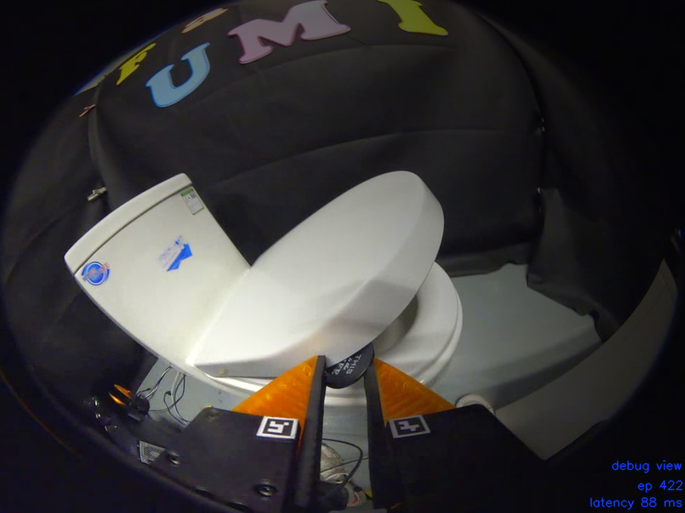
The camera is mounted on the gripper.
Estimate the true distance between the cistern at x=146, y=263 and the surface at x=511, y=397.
79.4 cm
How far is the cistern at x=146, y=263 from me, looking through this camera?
27.5 cm
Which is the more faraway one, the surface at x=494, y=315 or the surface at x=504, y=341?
the surface at x=494, y=315
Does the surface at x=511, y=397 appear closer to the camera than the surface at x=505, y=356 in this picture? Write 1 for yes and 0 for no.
1
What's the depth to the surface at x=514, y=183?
51.5 cm
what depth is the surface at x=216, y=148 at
54.8 cm
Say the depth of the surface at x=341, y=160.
55.9 cm
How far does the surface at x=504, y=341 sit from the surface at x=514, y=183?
51.2 cm
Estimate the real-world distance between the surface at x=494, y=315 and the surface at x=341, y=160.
64.6 cm
